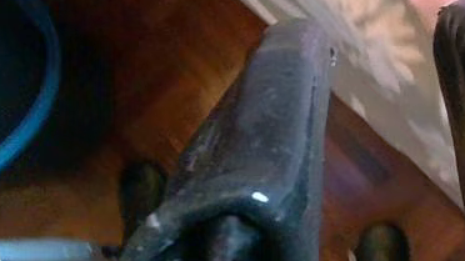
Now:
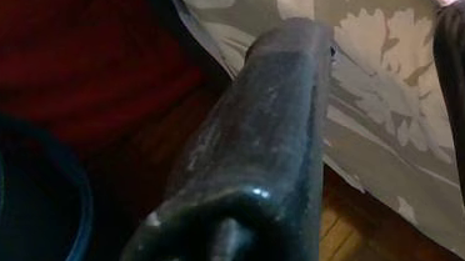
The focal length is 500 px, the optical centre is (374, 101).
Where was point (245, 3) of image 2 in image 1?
out of view
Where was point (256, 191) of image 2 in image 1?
on the gripper
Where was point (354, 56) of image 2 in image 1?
out of view
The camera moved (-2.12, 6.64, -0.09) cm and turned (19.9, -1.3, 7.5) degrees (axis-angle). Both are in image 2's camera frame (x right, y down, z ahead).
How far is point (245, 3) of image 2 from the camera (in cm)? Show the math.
In image 1: out of view, so can't triangulate
Depth ≈ 34.2 cm
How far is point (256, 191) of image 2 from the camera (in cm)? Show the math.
In image 1: it moves with the camera, so can't triangulate
Depth ≈ 6.8 cm
